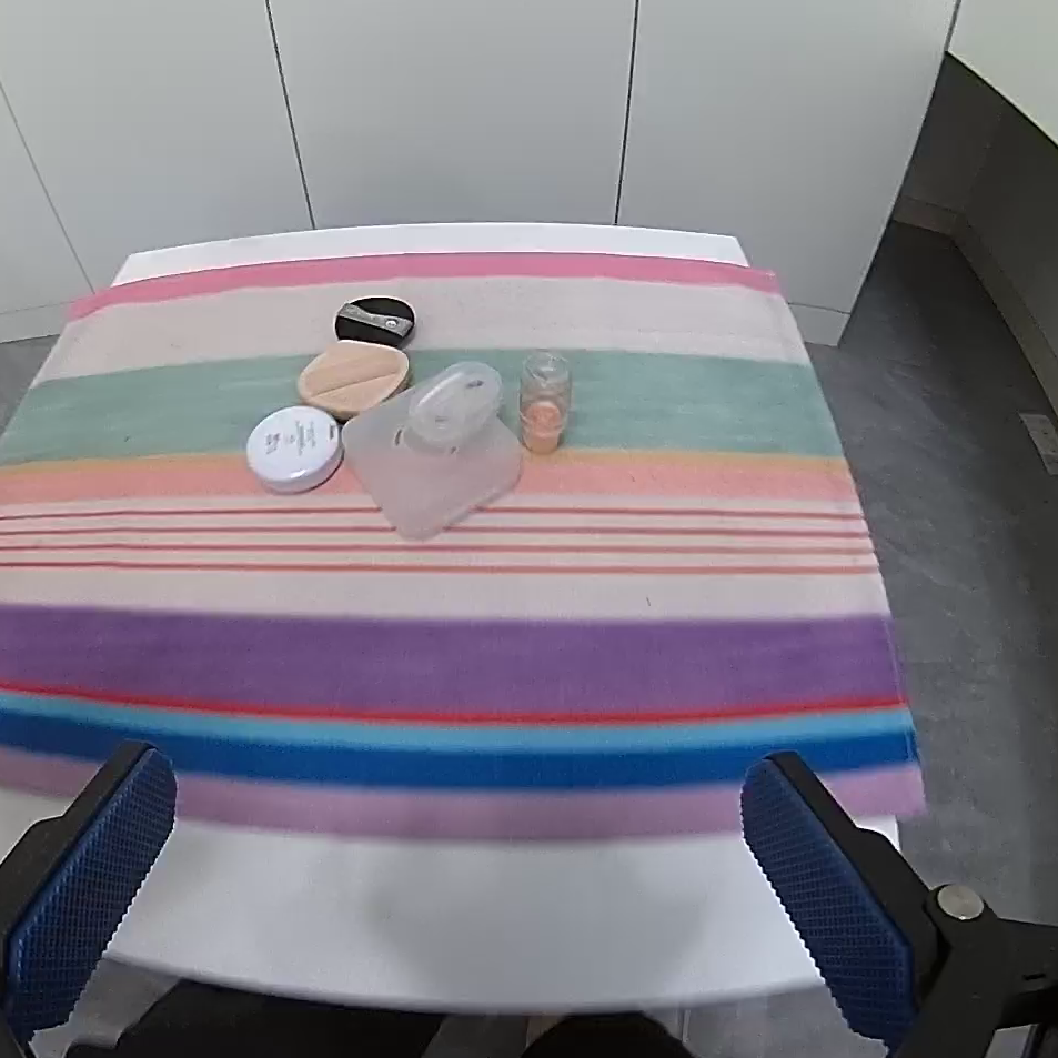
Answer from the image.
If the image were mirrored left to right before planning, on which side, right or left, would the white round tin seen at (290, 446) appear?
right
Would making a life-size cutout of the cap seen at (434, 462) as large as the striped cloth seen at (407, 655) really is require scaling it up?
yes
In photo terms, if a rope tied to the tan oval puff is pulled leftwards, does the tan oval puff move toward the centre or away from the centre?
away from the centre
Would the gripper need to open less wide for the cap seen at (434, 462) than for the striped cloth seen at (407, 655)?
yes
Which side of the frame, right or left, is free of the tan oval puff?
right
